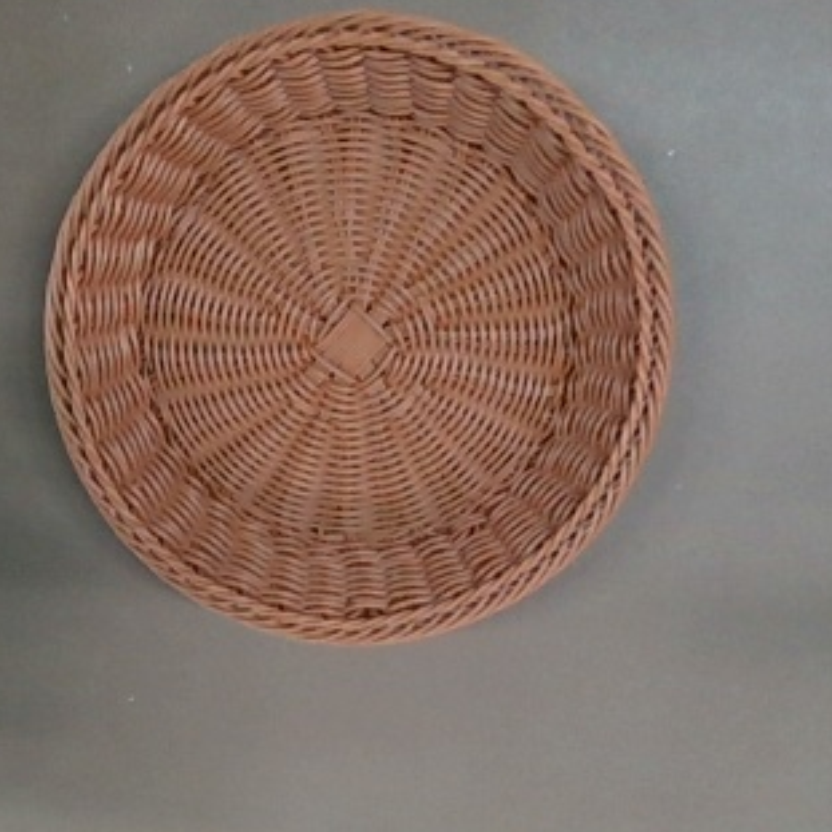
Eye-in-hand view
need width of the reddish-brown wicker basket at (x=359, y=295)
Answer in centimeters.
29.1 centimeters
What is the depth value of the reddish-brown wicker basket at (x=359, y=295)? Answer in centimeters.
51.6 centimeters
